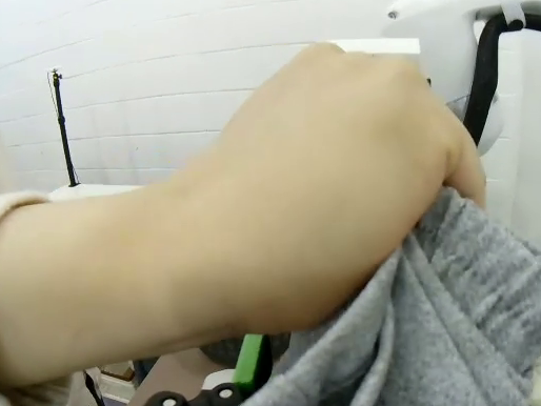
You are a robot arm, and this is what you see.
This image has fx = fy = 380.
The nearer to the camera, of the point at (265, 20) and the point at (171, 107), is the point at (265, 20).
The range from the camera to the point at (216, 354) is 0.60 m.
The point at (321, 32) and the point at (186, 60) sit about 0.62 m from each other.
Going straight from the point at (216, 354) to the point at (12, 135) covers 2.36 m.
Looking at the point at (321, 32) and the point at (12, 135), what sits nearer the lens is the point at (321, 32).
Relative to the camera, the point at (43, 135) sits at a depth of 2.04 m.
